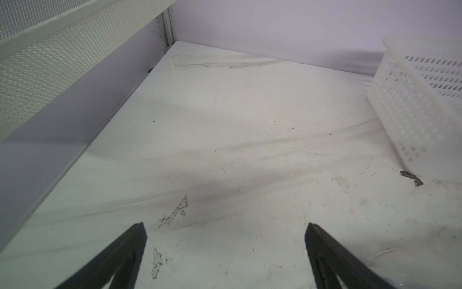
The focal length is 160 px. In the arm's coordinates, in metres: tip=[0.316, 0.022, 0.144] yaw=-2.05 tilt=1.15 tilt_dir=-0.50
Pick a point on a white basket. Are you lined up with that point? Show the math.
White basket: at (414, 94)
Spot straight below the gripper: (220, 259)
Offset right in the image ≈ 0.283 m
Offset up in the image ≈ 0.181 m
Image right, in the arm's axes = (cos(yaw), sin(yaw)) = (cos(-2.05), sin(-2.05)) = (-0.461, -0.887)
Image up, in the arm's axes = (-sin(yaw), cos(yaw)) = (0.887, -0.461)
Move = offset right * image right + offset up * image up = 0.283 * (-0.461, -0.887) + 0.181 * (0.887, -0.461) = (0.030, -0.334) m
Goal = tip + move = (0.316, 0.022) + (0.030, -0.334) = (0.346, -0.312) m
Length of the move = sqrt(0.030^2 + (-0.334)^2) = 0.335 m
Lined up (within 0.02 m)? 0.335 >= 0.02, so no
